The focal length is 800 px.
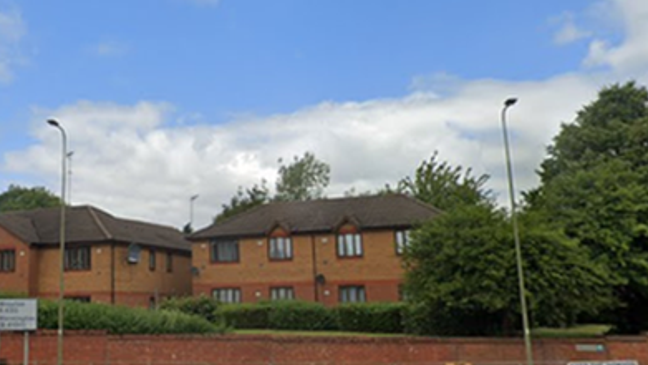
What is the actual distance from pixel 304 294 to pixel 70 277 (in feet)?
49.6

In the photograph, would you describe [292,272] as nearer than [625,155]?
No

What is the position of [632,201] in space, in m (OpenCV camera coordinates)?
(13.93, 0.88, 35.77)

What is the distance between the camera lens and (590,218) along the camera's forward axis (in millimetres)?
35706

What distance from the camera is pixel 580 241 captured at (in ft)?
116

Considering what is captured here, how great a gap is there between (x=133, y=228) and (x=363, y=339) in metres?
28.2

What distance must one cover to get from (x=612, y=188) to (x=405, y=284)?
1068 cm

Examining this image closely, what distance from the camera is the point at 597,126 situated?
147ft

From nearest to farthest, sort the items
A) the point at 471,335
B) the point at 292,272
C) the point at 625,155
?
the point at 471,335 → the point at 625,155 → the point at 292,272

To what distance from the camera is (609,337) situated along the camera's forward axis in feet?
104

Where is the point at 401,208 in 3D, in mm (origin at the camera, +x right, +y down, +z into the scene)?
(4862, 1608, 49373)

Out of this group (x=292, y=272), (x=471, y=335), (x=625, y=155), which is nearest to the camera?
(x=471, y=335)

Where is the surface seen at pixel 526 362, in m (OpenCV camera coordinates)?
(7.90, 7.01, 31.01)

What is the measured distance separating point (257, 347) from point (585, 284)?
13536 mm

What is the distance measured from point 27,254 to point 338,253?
784 inches

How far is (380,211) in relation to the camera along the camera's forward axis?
49.7 m

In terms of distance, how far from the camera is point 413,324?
37390mm

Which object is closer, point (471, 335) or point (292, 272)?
point (471, 335)

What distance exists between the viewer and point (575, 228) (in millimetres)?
35758

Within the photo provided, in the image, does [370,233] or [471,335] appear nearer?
[471,335]

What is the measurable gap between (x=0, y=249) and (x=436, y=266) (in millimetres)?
31994

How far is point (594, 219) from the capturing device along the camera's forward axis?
3570cm

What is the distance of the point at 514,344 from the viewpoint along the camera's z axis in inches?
1254
